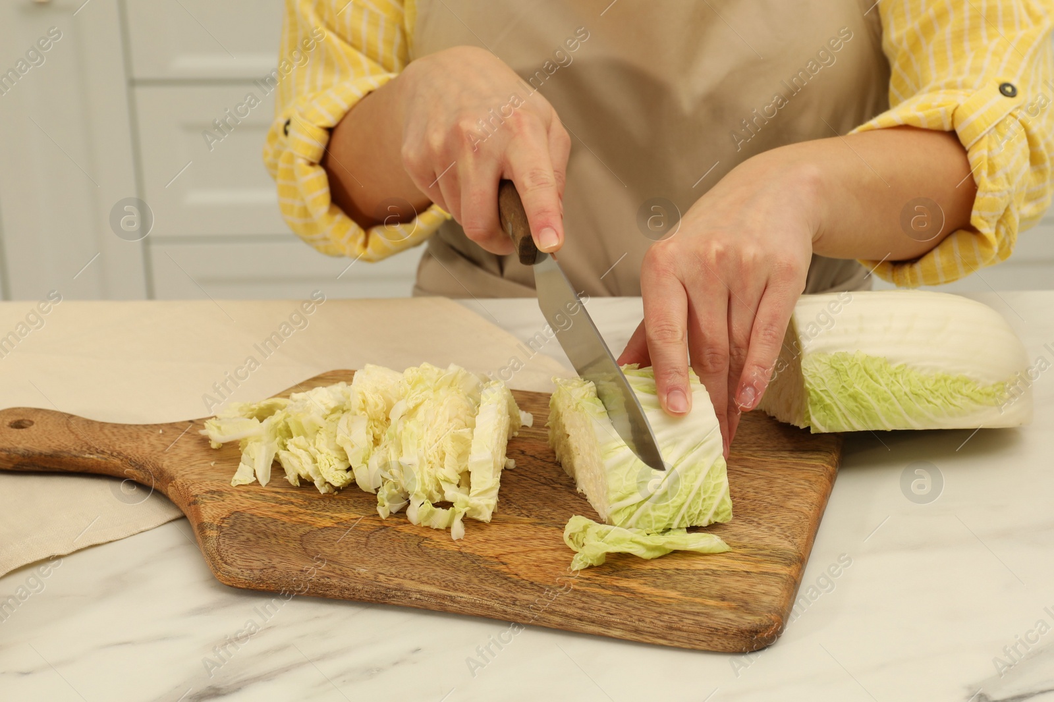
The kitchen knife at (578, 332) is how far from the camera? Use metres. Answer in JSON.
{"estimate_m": 0.747}
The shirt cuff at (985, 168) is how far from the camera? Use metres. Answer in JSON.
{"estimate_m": 0.882}
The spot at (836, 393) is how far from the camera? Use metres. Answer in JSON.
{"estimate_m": 0.786}
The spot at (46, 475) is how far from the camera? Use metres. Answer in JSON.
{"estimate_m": 0.797}
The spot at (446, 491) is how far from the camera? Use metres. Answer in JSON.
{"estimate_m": 0.730}
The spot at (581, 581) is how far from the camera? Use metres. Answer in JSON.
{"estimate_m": 0.668}
